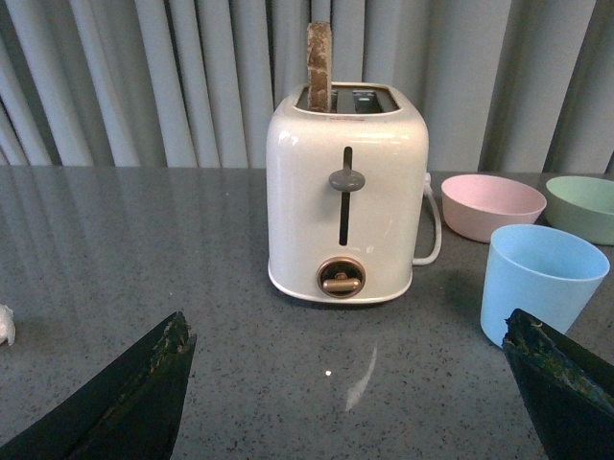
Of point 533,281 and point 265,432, point 265,432 is lower.
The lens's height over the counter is 0.220 m.
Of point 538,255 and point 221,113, point 538,255 is lower.
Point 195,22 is 0.219 m above the counter.
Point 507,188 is 0.033 m above the counter.
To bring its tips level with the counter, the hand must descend 0.152 m.
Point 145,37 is 0.201 m above the counter.
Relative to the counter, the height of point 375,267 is 0.059 m.
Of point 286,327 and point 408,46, point 286,327 is lower.
